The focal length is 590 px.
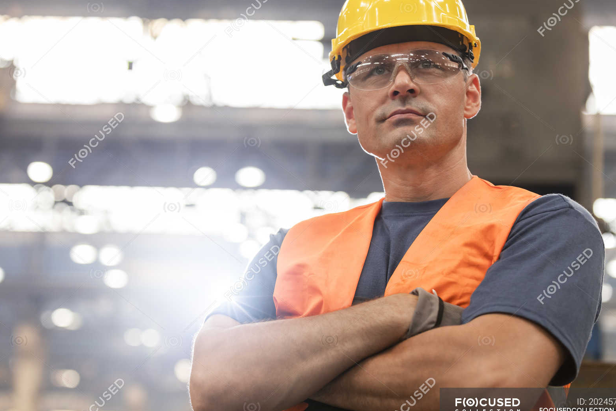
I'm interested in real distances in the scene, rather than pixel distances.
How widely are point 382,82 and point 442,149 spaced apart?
313mm

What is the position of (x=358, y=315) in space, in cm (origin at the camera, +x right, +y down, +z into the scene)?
(14, 30, 159)

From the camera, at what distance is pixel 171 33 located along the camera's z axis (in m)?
12.4

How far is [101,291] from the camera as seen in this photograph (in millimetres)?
19993

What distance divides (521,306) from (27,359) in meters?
21.4

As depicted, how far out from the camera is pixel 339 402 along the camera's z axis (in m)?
1.59

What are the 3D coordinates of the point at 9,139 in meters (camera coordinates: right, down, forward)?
(-6.36, -1.42, 12.34)

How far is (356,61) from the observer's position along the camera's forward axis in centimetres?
213

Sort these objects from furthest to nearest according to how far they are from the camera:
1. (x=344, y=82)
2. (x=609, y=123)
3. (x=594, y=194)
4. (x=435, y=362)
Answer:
(x=609, y=123) → (x=594, y=194) → (x=344, y=82) → (x=435, y=362)

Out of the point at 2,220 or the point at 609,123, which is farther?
the point at 2,220

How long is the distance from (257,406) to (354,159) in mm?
12237

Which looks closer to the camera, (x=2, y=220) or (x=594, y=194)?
(x=594, y=194)

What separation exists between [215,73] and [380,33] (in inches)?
413

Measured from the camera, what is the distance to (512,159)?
409 cm

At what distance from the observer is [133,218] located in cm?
1631

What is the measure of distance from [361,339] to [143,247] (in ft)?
57.8

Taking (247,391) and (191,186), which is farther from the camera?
(191,186)

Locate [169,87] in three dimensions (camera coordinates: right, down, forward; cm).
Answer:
(-291, -248, 1227)

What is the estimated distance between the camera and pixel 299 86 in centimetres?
1168

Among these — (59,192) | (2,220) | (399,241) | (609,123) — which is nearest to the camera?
(399,241)

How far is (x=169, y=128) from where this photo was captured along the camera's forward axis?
12.5 metres

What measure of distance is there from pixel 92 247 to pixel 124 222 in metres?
1.69

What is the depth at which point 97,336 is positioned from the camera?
25.1 meters
